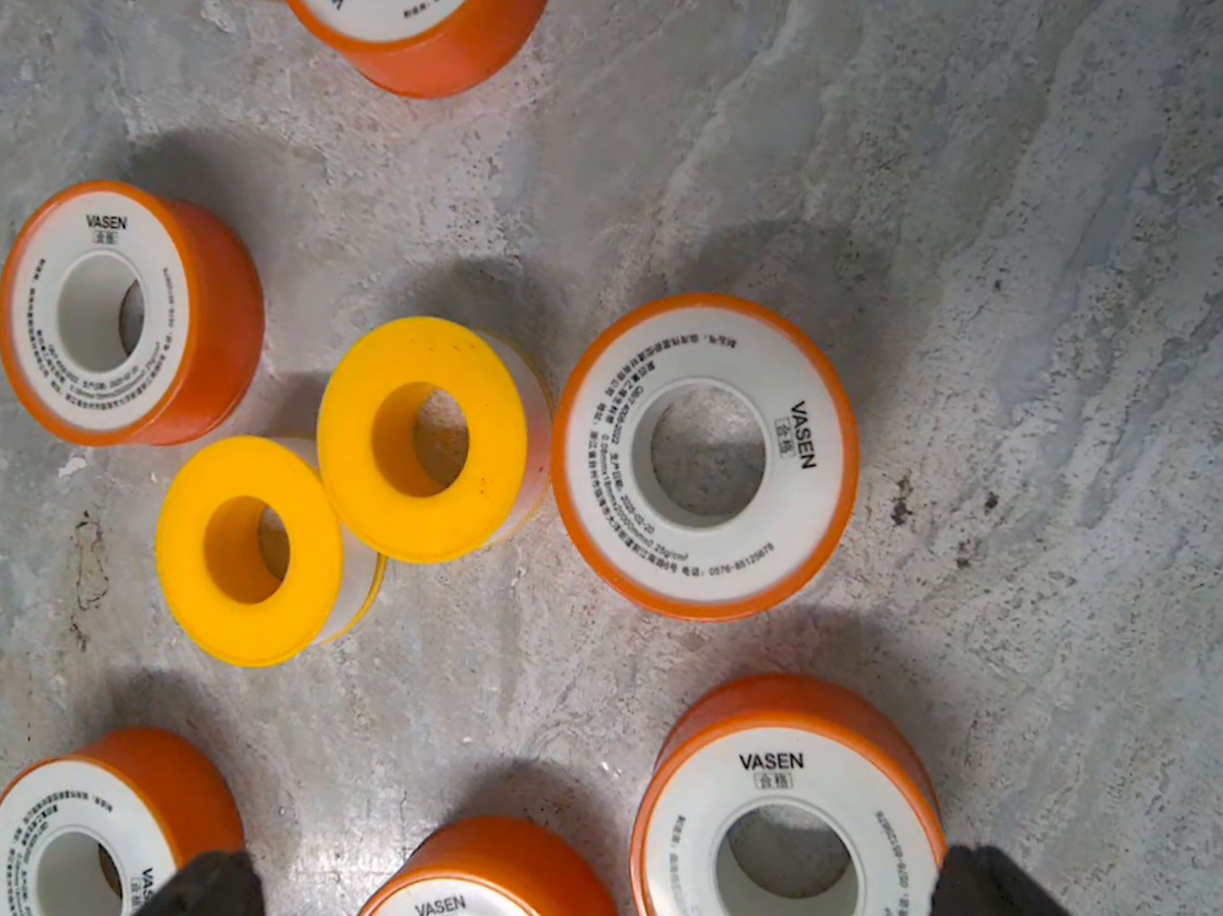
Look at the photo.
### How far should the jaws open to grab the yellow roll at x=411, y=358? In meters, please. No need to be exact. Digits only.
0.06

